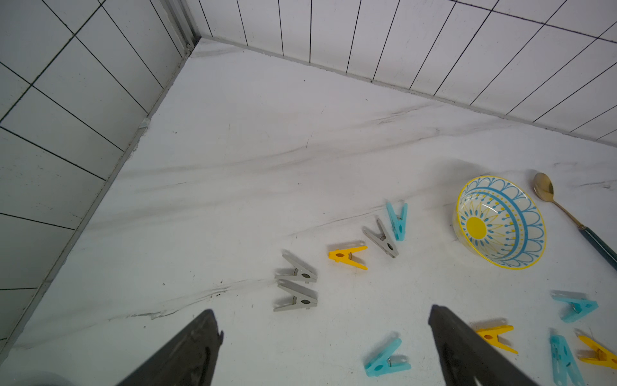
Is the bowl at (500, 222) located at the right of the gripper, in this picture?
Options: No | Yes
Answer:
Yes
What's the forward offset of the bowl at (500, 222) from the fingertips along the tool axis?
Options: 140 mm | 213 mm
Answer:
213 mm
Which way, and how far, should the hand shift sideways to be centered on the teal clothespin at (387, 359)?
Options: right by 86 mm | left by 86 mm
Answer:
right by 86 mm
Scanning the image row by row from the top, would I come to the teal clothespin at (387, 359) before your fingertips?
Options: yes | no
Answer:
no
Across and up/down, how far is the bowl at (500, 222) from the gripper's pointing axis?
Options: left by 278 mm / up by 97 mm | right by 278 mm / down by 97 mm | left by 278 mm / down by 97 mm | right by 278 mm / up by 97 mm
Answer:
right by 278 mm / down by 97 mm
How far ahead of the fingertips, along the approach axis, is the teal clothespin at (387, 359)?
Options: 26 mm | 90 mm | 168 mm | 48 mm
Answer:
90 mm
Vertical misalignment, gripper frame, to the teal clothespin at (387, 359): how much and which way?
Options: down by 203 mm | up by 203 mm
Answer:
down by 203 mm
